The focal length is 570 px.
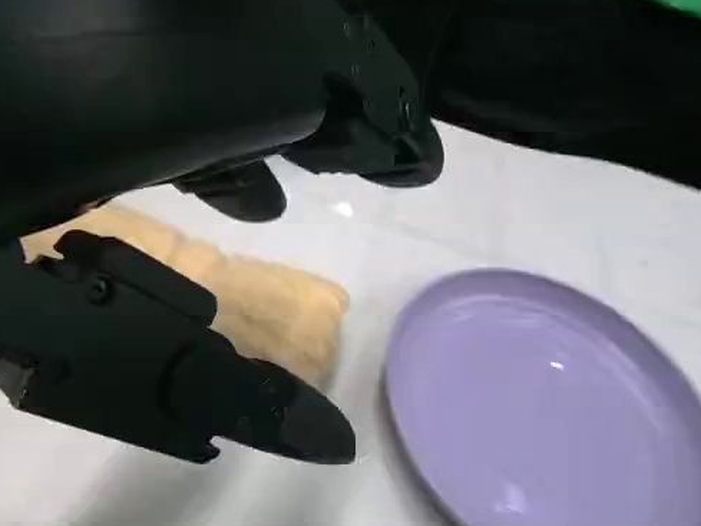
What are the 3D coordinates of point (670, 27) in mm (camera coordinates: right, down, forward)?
(402, -297, 719)

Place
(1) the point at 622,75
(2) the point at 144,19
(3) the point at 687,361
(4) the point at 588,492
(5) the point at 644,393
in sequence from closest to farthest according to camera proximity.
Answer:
(2) the point at 144,19 → (4) the point at 588,492 → (5) the point at 644,393 → (3) the point at 687,361 → (1) the point at 622,75

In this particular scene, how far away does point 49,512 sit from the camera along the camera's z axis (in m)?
0.23

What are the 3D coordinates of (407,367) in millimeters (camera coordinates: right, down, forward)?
(32, 60, 322)

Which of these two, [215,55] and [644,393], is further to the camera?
[644,393]

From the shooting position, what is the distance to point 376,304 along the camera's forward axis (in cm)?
36.4

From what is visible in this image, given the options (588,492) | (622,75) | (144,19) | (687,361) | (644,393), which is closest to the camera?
(144,19)

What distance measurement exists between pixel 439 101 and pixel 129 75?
835mm

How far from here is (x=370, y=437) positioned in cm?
29.6

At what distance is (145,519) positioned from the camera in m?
0.24

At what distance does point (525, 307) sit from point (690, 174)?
23.76 inches

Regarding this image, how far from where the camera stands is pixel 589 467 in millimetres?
312

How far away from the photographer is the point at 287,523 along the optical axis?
0.837ft

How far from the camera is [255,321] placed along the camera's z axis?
323mm

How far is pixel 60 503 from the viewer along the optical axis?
237mm

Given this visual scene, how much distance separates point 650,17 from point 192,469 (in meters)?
0.76

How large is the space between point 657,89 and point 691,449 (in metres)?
0.60

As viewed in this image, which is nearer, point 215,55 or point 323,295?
point 215,55

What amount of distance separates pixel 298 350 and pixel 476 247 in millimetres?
179

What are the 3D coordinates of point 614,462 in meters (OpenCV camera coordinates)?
(0.148, 0.112, 0.317)

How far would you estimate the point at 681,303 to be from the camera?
44.3cm
